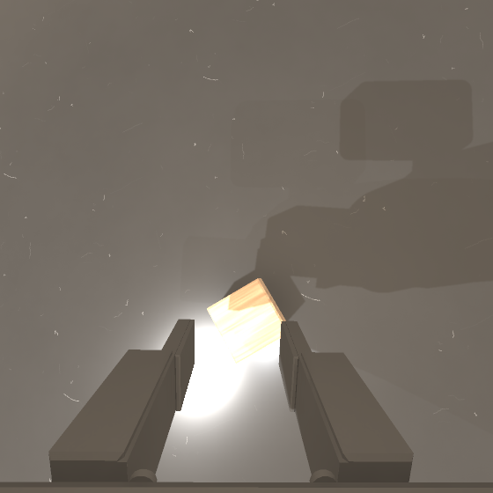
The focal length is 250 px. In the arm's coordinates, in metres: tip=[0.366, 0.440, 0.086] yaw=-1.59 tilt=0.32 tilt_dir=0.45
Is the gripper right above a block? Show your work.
Block: pixel (247, 320)
Going straight down, the gripper lands at: (247, 324)
Error right in the picture ~ 0.000 m
Error up in the picture ~ 0.003 m
Picture right, in the arm's axes = (cos(yaw), sin(yaw)) = (cos(-1.59), sin(-1.59)) = (-0.019, -1.000)
Picture up, in the arm's axes = (-sin(yaw), cos(yaw)) = (1.000, -0.019)
Move = error right * picture right + error up * picture up = 0.000 * (-0.019, -1.000) + 0.003 * (1.000, -0.019) = (0.003, 0.000) m
New position = tip + move = (0.366, 0.440) + (0.003, 0.000) = (0.369, 0.440) m
Length of the move = sqrt(0.003**2 + 0.000**2) = 0.003 m
Lined up (within 0.02 m)? 0.003 < 0.02, so yes
